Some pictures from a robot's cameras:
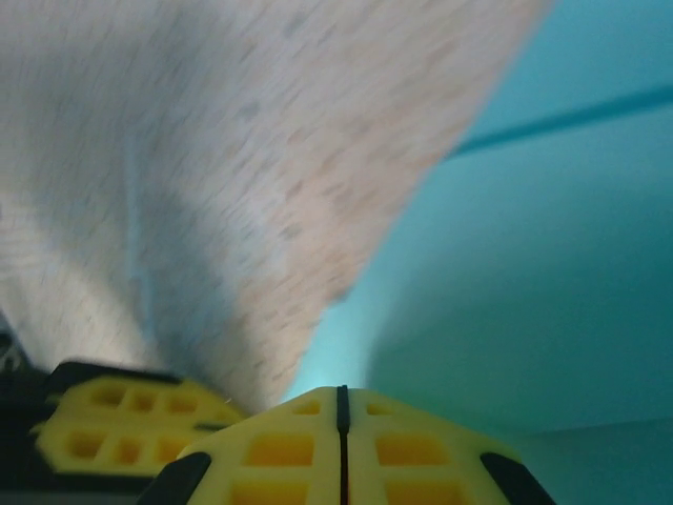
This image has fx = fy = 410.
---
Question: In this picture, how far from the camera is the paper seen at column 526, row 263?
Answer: Roughly 8 cm from the viewpoint.

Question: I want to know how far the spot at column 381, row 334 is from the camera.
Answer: 10 cm, roughly.

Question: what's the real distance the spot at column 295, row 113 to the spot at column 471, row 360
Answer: Roughly 8 cm in a straight line.

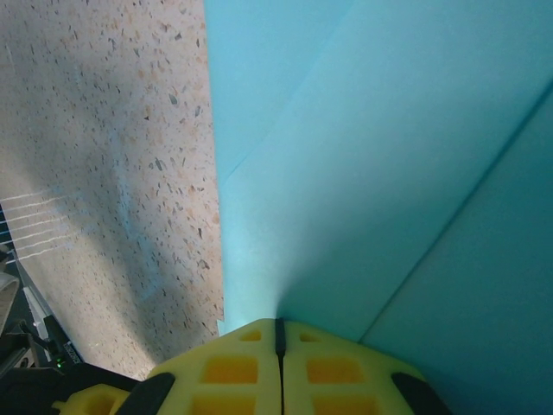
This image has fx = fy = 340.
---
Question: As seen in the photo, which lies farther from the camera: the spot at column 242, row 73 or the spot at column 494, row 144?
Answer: The spot at column 242, row 73, by depth.

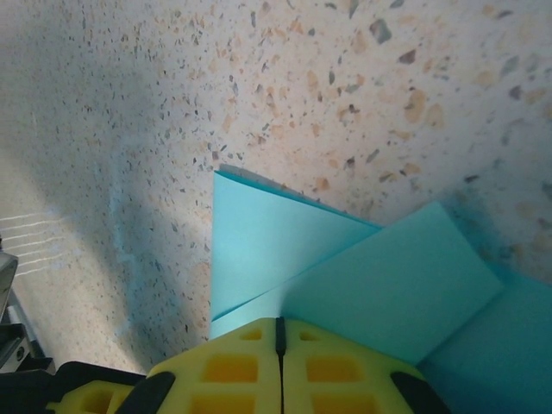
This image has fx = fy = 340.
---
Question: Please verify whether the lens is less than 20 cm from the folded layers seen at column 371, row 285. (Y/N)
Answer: Y.

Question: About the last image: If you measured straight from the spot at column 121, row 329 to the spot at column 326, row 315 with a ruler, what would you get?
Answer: My estimate is 16 cm.

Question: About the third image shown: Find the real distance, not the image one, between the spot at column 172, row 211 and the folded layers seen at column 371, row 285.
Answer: Roughly 8 cm.

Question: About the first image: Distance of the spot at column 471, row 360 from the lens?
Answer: The camera is 9 cm from the spot at column 471, row 360.

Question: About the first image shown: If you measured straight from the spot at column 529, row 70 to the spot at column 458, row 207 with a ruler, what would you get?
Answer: 3 cm or so.

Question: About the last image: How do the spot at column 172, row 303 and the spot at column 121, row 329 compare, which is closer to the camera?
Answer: The closer one is the spot at column 172, row 303.

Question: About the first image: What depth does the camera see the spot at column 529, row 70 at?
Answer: 7 cm or so.

